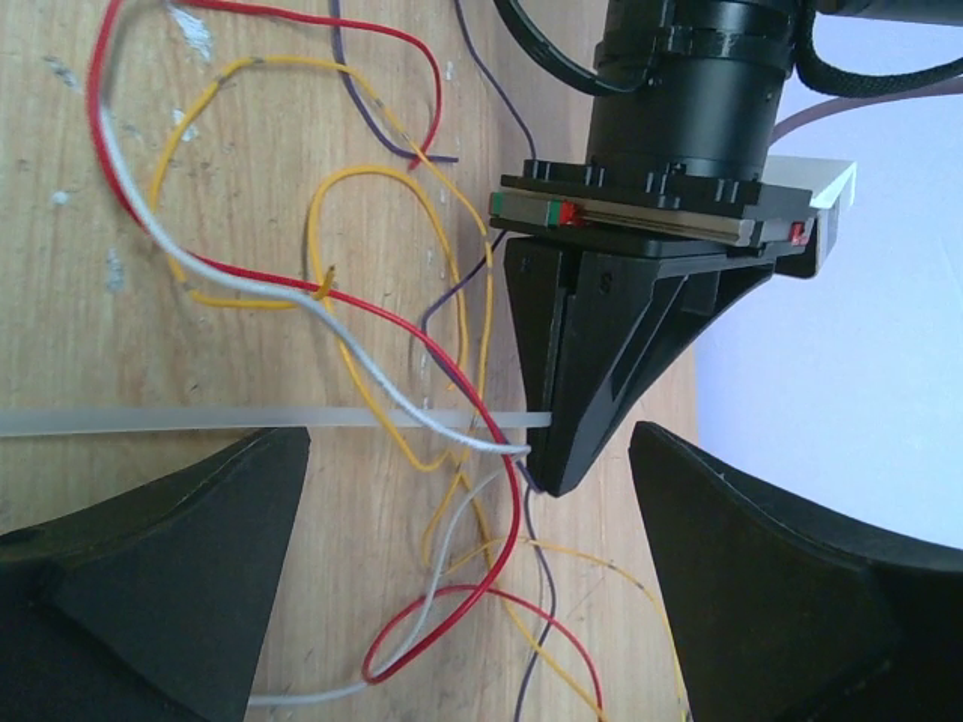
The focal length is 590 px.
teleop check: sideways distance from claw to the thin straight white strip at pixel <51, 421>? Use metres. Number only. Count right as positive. -0.075
